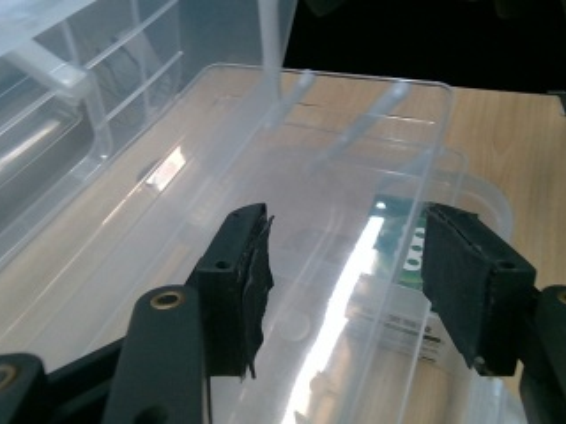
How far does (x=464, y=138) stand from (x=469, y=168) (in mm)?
48

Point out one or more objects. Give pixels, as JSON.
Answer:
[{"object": "box", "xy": [197, 159]}, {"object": "green packet", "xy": [405, 248]}]

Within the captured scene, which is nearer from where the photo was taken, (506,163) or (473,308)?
(473,308)

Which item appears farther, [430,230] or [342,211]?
[342,211]

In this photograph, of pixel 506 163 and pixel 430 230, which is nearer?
pixel 430 230

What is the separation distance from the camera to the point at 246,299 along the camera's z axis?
0.078 m

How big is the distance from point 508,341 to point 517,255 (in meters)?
0.017

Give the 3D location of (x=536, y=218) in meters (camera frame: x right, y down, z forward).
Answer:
(0.234, 0.006, 0.338)

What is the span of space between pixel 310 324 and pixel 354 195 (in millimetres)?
145

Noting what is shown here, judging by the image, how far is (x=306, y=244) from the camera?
1.208 ft

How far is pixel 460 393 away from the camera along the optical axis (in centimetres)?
26.1

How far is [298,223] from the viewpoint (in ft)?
1.272

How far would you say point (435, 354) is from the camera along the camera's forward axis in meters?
0.264

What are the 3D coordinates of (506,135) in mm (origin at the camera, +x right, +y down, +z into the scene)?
(251, -87, 414)

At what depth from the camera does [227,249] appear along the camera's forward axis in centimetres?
8.1

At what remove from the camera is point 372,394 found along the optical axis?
0.894ft

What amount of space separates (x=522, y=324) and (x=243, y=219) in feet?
0.205

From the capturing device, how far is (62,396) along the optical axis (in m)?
0.064
